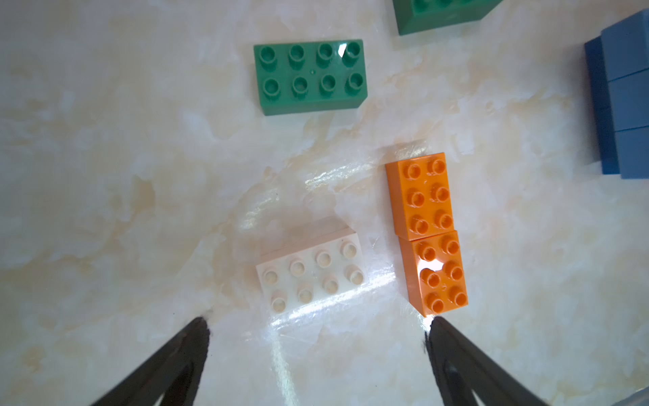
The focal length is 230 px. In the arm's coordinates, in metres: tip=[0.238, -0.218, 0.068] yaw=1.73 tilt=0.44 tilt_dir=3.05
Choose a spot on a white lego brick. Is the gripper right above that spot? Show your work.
White lego brick: pixel (316, 269)
Spot straight below the gripper: (312, 282)
Offset right in the picture: about 0.002 m
Offset up in the picture: about 0.007 m
Picture right, in the arm's axes = (cos(yaw), sin(yaw)) = (cos(1.73), sin(1.73)) = (-0.159, 0.987)
Picture up, in the arm's axes = (-sin(yaw), cos(yaw)) = (-0.987, -0.159)
Move = offset right * picture right + offset up * picture up = 0.002 * (-0.159, 0.987) + 0.007 * (-0.987, -0.159) = (-0.007, 0.001) m
New position = tip + move = (0.238, -0.218) + (-0.007, 0.001) = (0.231, -0.217) m
Length of the move = sqrt((-0.007)^2 + 0.001^2) = 0.007 m
Lined up (within 0.02 m)? 0.007 < 0.02, so yes
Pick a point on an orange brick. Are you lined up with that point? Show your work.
Orange brick: pixel (431, 255)
Spot straight below the gripper: (312, 282)
Offset right in the picture: about 0.076 m
Offset up in the picture: about 0.013 m
Picture right, in the arm's axes = (cos(yaw), sin(yaw)) = (cos(1.73), sin(1.73)) = (-0.159, 0.987)
Picture up, in the arm's axes = (-sin(yaw), cos(yaw)) = (-0.987, -0.159)
Move = offset right * picture right + offset up * picture up = 0.076 * (-0.159, 0.987) + 0.013 * (-0.987, -0.159) = (-0.025, 0.073) m
New position = tip + move = (0.238, -0.218) + (-0.025, 0.073) = (0.213, -0.145) m
Length of the move = sqrt((-0.025)^2 + 0.073^2) = 0.077 m
Lined up (within 0.02 m)? 0.077 >= 0.02, so no
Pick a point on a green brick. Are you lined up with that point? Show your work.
Green brick: pixel (307, 79)
Spot straight below the gripper: (312, 282)
Offset right in the picture: about -0.003 m
Offset up in the picture: about 0.112 m
Picture right, in the arm's axes = (cos(yaw), sin(yaw)) = (cos(1.73), sin(1.73)) = (-0.159, 0.987)
Picture up, in the arm's axes = (-sin(yaw), cos(yaw)) = (-0.987, -0.159)
Move = offset right * picture right + offset up * picture up = -0.003 * (-0.159, 0.987) + 0.112 * (-0.987, -0.159) = (-0.110, -0.021) m
New position = tip + move = (0.238, -0.218) + (-0.110, -0.021) = (0.128, -0.239) m
Length of the move = sqrt((-0.110)^2 + (-0.021)^2) = 0.112 m
Lined up (within 0.02 m)? 0.112 >= 0.02, so no
